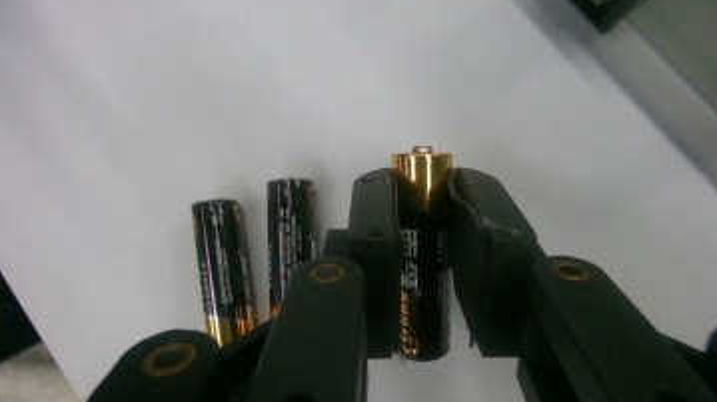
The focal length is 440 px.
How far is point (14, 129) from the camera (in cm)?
15.8
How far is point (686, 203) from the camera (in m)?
0.12
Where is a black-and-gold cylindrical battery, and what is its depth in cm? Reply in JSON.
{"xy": [422, 169], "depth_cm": 10.0}
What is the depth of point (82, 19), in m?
0.15
